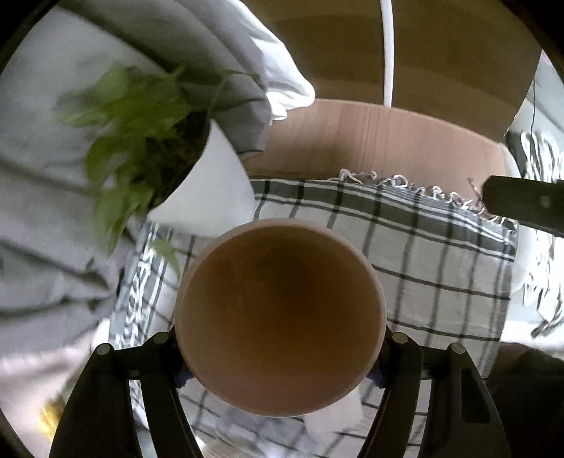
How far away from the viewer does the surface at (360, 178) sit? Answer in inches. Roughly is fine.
11in
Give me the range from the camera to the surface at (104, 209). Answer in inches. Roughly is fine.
5in
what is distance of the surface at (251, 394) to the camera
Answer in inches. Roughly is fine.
3in
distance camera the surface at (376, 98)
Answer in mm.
303mm
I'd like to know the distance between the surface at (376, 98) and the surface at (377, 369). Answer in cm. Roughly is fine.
41cm
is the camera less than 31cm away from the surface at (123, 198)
yes
